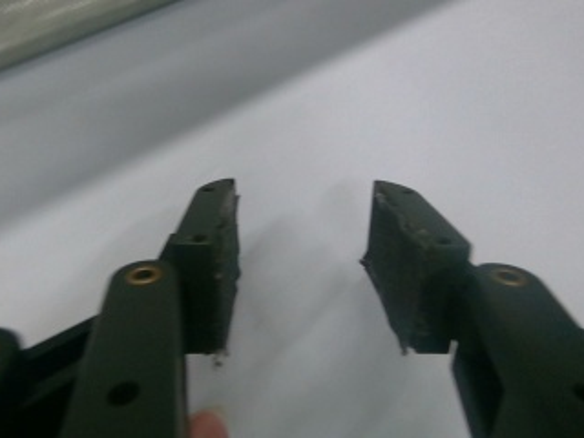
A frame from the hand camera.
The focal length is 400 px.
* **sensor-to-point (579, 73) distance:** 0.165 metres.
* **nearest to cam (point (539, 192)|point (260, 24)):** Point (539, 192).
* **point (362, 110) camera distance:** 0.146 metres.
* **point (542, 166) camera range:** 0.143 metres.
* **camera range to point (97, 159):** 0.127 metres.
